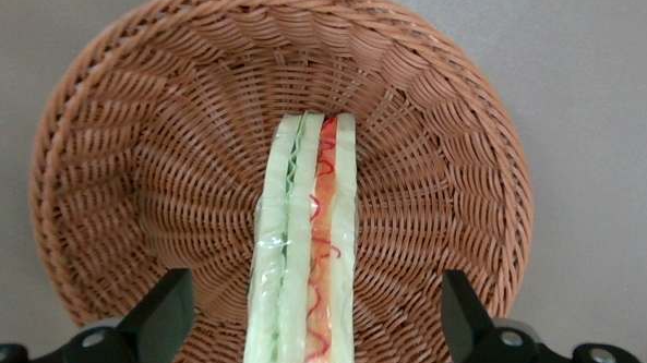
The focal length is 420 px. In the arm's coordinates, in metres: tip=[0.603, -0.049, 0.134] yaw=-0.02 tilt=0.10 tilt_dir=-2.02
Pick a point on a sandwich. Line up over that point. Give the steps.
Sandwich: at (307, 255)
Going straight down, the gripper lands at: (333, 211)
Offset right in the image ~ -0.012 m
Offset up in the image ~ -0.015 m
Image right, in the arm's axes = (cos(yaw), sin(yaw)) = (cos(-0.02), sin(-0.02)) = (1.000, -0.020)
Image up, in the arm's axes = (-sin(yaw), cos(yaw)) = (0.020, 1.000)
Move = offset right * image right + offset up * image up = -0.012 * (1.000, -0.020) + (-0.015) * (0.020, 1.000) = (-0.012, -0.015) m
Goal = tip + move = (0.603, -0.049) + (-0.012, -0.015) = (0.591, -0.064) m
Length of the move = sqrt((-0.012)**2 + (-0.015)**2) = 0.019 m
Lined up already (within 0.02 m)? 0.019 < 0.02, so yes
